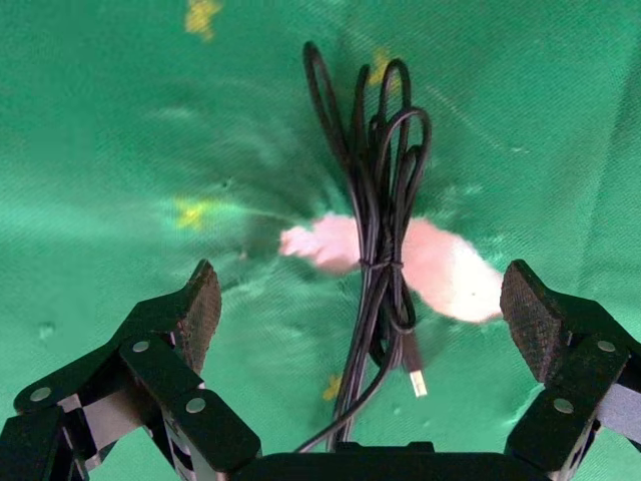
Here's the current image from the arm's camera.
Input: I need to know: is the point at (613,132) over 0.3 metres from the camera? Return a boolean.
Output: False
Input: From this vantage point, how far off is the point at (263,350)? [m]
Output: 0.176
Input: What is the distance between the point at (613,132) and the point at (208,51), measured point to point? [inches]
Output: 6.3
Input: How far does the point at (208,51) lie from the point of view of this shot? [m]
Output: 0.155
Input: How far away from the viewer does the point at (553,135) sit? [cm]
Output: 17.1
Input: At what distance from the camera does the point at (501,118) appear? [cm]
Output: 16.8
